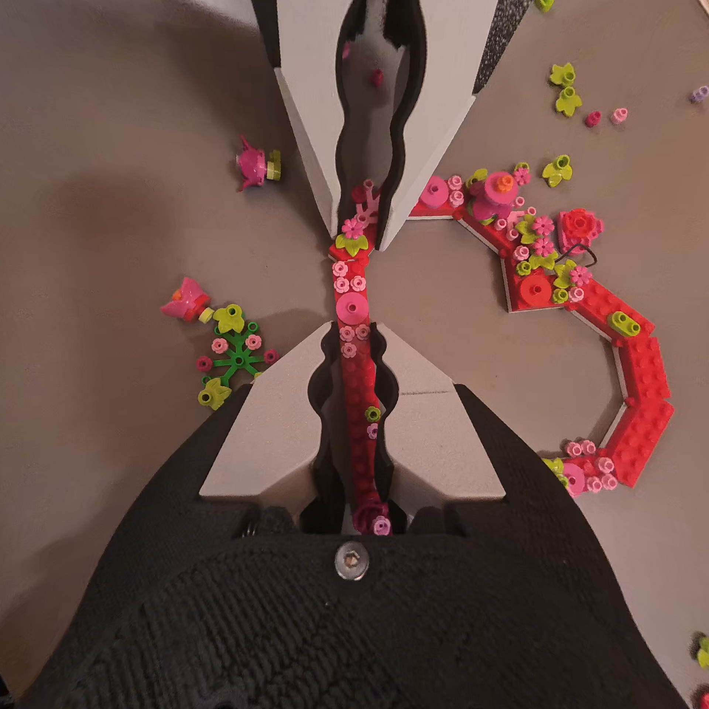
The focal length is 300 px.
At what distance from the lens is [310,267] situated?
15.6 cm

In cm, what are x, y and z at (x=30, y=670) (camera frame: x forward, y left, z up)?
(13.3, 14.5, -14.1)

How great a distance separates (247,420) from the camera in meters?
0.08

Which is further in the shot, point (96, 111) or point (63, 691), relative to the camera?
point (96, 111)

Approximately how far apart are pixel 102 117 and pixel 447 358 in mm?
220

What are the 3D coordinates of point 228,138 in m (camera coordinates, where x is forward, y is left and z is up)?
(0.159, 0.067, 0.115)

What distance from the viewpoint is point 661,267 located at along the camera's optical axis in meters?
0.17

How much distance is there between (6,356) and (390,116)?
0.23 m

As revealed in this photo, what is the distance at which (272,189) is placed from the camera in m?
0.16

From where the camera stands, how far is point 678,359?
0.17 metres

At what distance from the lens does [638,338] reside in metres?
0.16

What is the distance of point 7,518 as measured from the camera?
0.14 m

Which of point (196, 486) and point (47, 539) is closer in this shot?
point (196, 486)

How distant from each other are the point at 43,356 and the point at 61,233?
6.2 centimetres

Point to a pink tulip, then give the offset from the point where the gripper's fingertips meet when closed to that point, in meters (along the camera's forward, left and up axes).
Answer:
(184, 301), offset (-0.020, 0.076, 0.010)

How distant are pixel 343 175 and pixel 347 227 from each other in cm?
2.3

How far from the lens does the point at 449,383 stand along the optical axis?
0.10 metres

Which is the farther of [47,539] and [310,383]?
[47,539]
